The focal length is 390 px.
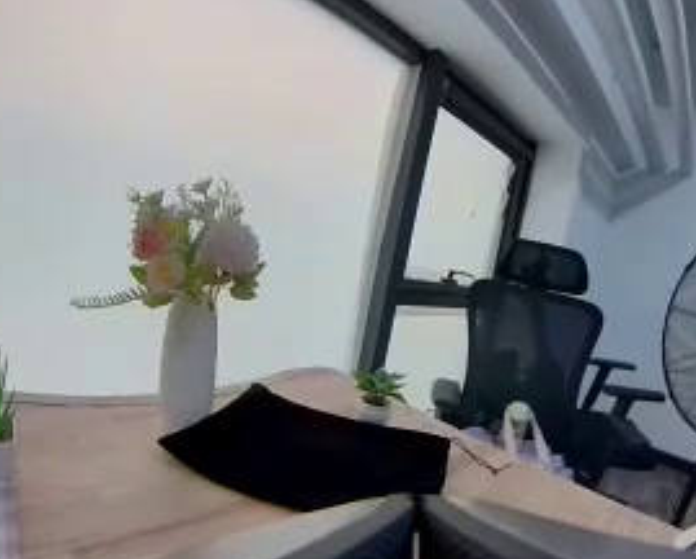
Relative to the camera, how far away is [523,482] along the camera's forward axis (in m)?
0.49

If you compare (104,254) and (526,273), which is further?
(526,273)

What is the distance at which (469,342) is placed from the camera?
1.34 m

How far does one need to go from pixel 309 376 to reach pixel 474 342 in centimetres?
74.5

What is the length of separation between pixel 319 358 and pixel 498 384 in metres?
0.66

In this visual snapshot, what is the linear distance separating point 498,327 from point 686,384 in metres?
0.71

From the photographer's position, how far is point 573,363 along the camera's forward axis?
1265 mm

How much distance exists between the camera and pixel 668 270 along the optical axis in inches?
82.81

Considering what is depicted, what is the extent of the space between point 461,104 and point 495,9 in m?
0.43

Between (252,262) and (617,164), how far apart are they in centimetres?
281.9

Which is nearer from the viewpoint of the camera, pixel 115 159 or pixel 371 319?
pixel 115 159

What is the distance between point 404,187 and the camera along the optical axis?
53.82 inches

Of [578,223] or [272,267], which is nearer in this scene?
[272,267]

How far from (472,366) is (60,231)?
50.73 inches

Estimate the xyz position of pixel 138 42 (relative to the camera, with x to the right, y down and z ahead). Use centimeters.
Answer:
(-51.3, -56.2, 83.2)

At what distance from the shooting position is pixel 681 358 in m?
0.99

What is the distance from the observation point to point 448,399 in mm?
1010

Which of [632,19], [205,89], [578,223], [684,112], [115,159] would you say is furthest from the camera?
[578,223]

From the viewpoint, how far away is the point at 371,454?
51.8cm

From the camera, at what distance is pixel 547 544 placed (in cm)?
6.2

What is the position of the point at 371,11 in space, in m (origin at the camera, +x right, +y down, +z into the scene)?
(0.049, -0.865, 1.134)

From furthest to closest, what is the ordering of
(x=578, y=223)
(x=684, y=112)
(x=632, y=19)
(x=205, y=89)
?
(x=578, y=223)
(x=684, y=112)
(x=632, y=19)
(x=205, y=89)

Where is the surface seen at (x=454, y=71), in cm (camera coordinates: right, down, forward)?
(39.9, -84.1, 142.3)
